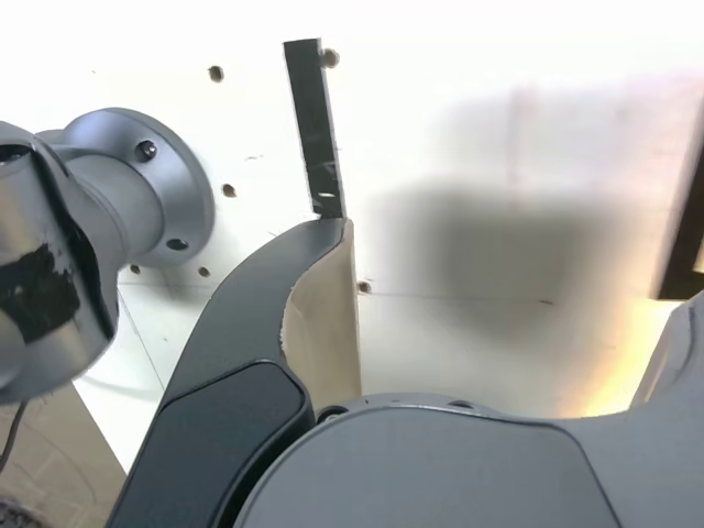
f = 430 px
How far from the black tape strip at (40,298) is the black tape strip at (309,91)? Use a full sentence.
The vector from the black tape strip at (309,91) to the black tape strip at (40,298) has a length of 16.0 centimeters.
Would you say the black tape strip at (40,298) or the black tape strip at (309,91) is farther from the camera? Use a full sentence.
For the black tape strip at (40,298) versus the black tape strip at (309,91), the deeper object is the black tape strip at (309,91).
